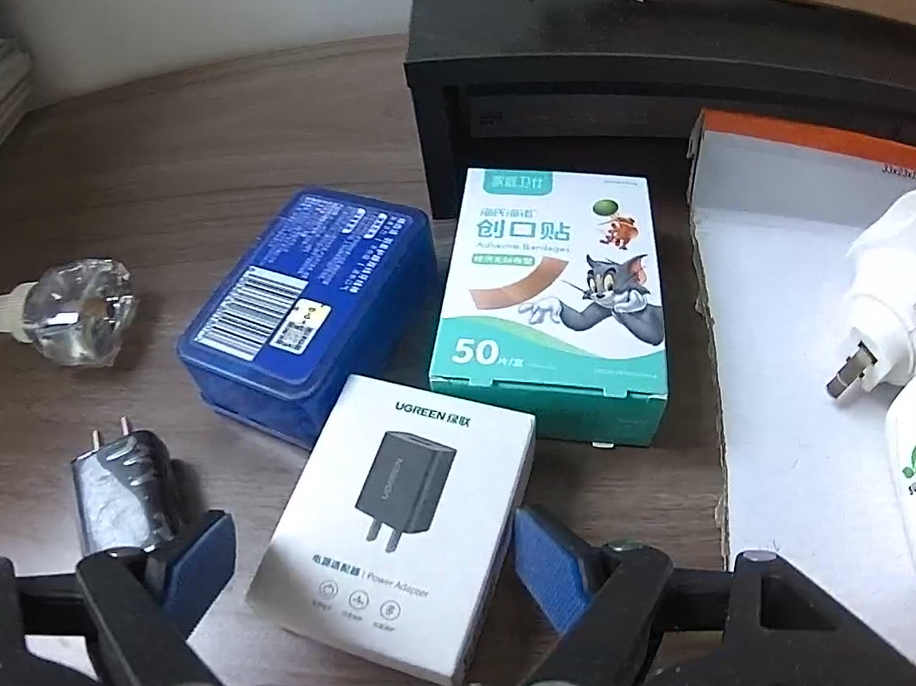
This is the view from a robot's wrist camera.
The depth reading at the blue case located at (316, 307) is 20 cm.
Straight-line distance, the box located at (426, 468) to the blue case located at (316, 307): 7 cm.
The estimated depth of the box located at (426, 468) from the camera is 16 cm.
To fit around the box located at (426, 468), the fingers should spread 6 cm.
